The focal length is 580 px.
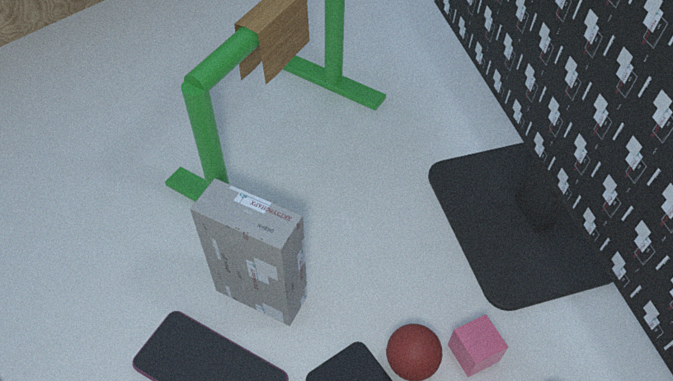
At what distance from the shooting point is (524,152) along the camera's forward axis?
77.8 cm

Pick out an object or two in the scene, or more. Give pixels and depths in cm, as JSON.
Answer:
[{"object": "block", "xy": [477, 345], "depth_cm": 58.4}, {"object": "phone", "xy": [203, 360], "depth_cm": 60.3}, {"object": "ball", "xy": [414, 352], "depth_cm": 56.4}, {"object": "box", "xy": [252, 250], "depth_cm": 53.5}]

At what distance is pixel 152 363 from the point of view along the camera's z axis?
60.1 centimetres

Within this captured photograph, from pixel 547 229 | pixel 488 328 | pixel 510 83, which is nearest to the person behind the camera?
pixel 488 328

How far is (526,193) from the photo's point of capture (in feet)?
2.30

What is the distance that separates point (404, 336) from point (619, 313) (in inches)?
10.28

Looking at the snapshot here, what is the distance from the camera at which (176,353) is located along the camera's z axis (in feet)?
1.99

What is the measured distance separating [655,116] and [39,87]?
79.4 cm

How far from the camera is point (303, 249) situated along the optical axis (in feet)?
1.87

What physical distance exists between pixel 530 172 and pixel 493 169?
3.28 inches

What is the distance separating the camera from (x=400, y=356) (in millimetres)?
568

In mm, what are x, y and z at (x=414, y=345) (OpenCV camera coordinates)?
(76, 150, 566)

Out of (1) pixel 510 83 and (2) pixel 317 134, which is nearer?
(1) pixel 510 83

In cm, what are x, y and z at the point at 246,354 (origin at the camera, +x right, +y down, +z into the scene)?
(-9.4, 17.0, 60.8)

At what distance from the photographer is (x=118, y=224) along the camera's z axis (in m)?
0.71

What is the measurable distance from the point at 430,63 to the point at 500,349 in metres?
0.47

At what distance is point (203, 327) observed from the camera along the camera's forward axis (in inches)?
24.60

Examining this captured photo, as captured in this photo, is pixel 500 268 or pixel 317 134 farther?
pixel 317 134
